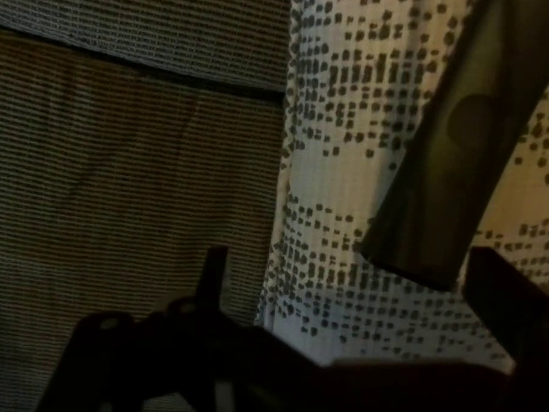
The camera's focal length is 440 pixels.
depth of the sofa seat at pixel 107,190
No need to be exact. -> 40 cm
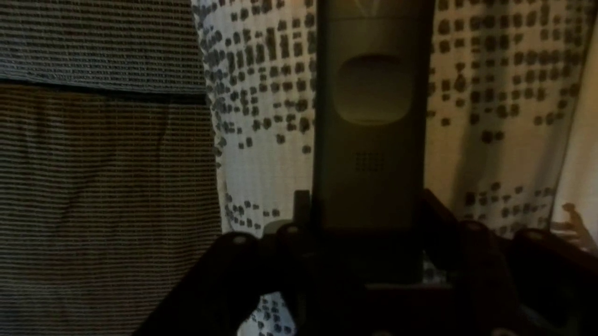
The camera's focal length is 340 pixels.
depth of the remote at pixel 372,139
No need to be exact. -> 14 cm
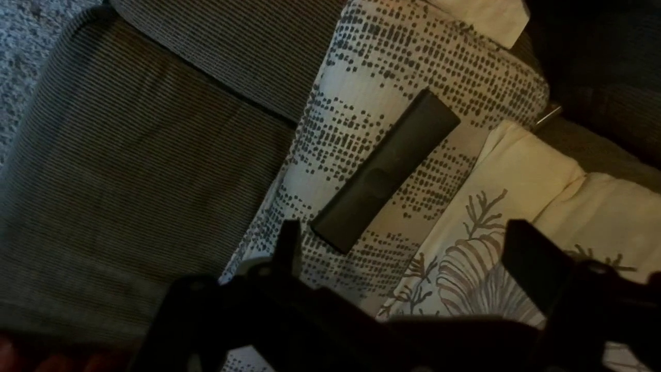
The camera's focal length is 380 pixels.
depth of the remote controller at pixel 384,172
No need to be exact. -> 40 cm
